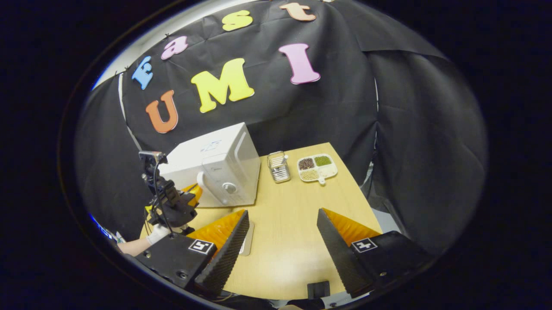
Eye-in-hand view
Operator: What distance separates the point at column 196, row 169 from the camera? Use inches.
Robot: Roughly 14.5 inches.
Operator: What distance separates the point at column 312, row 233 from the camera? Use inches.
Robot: Roughly 13.4 inches.
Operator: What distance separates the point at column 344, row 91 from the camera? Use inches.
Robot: Roughly 25.0 inches.
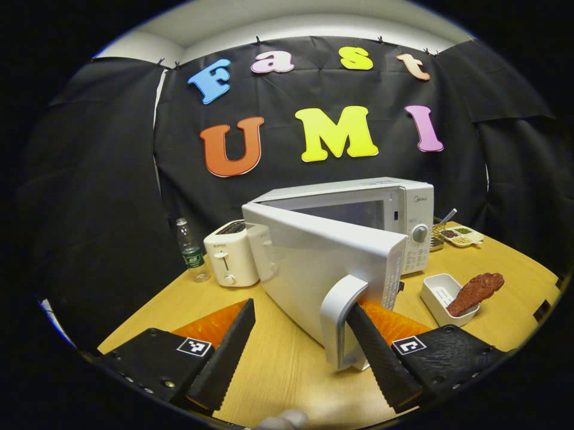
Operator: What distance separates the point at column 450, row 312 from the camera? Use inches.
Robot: Roughly 7.5 inches.
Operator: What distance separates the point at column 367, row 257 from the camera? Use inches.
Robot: Roughly 4.7 inches.
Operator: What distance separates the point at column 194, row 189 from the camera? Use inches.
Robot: Roughly 30.9 inches.
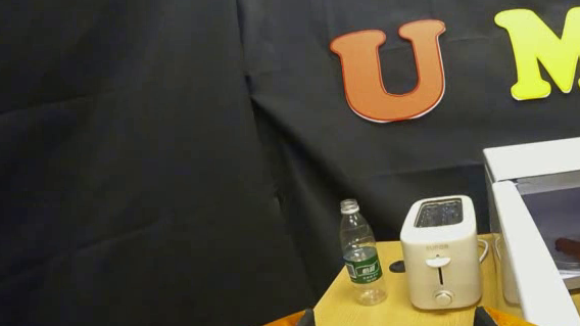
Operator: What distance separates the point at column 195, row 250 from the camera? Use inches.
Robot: Roughly 29.4 inches.
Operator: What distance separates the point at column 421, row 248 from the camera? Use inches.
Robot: Roughly 16.4 inches.
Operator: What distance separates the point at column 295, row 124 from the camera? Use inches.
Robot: Roughly 33.7 inches.
